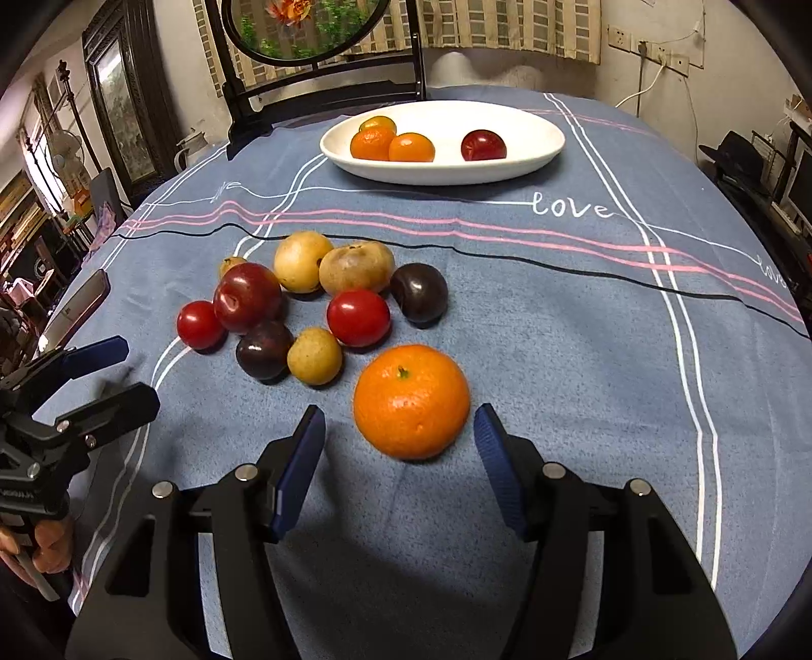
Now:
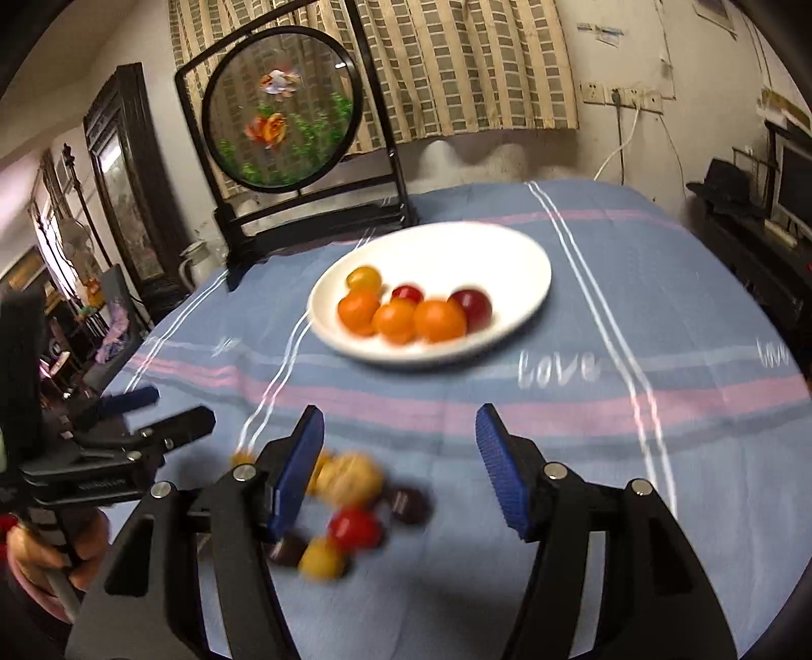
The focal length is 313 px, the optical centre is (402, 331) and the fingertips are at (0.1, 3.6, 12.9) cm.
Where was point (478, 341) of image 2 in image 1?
[494, 170]
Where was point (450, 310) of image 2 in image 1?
[466, 147]
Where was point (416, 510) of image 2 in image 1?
[431, 296]
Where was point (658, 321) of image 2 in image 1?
[666, 204]
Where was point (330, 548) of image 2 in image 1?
[324, 338]
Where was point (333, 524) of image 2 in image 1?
[334, 307]
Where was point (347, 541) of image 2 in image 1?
[350, 325]
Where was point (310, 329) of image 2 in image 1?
[317, 168]
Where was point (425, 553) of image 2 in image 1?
[440, 350]
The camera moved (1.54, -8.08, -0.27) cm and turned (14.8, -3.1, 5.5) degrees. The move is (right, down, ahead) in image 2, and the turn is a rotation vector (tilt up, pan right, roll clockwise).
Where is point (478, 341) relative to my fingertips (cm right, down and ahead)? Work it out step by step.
Same point in image 1: (494, 170)
Lens distortion: too large to triangulate
Estimated depth ≈ 21.7 cm
Right of the camera = (x − centre x) × depth / focal length = (478 − 402) × 21.7 / 313 = 5.3 cm
Down from the camera = (y − centre y) × depth / focal length = (341 − 331) × 21.7 / 313 = 0.7 cm
Offset = (right, down, depth) − fingertips = (5.3, 0.7, 21.7) − (0.1, 3.6, 12.9) = (5.2, -2.9, 8.8) cm
Between the fingers? no
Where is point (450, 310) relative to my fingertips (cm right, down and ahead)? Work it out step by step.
Same point in image 1: (466, 147)
Lens distortion: too large to triangulate
Estimated depth ≈ 23.3 cm
Right of the camera = (x − centre x) × depth / focal length = (450 − 402) × 23.3 / 313 = 3.6 cm
Down from the camera = (y − centre y) × depth / focal length = (310 − 331) × 23.3 / 313 = -1.6 cm
Offset = (right, down, depth) − fingertips = (3.6, -1.6, 23.3) − (0.1, 3.6, 12.9) = (3.5, -5.2, 10.4) cm
Between the fingers? no
